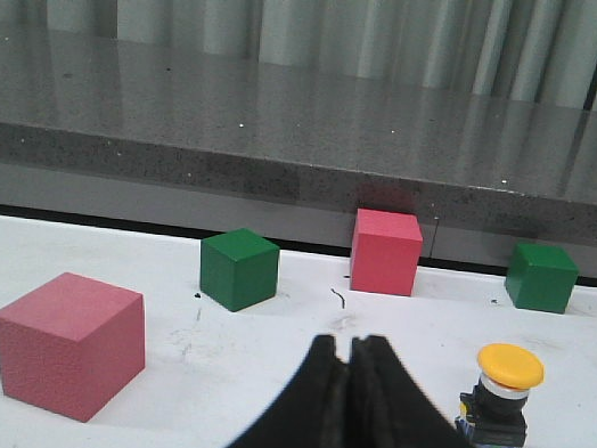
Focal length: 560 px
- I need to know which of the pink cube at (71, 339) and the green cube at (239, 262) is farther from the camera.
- The green cube
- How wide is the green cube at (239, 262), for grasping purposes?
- 6.3 cm
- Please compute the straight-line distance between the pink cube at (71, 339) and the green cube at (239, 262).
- 15.4 cm
